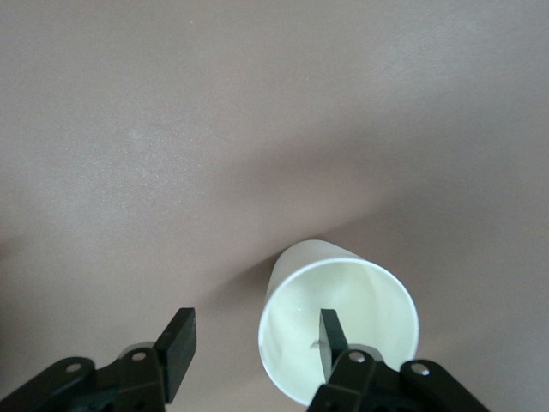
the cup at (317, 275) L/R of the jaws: Right.
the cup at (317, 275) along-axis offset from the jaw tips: 3 inches.
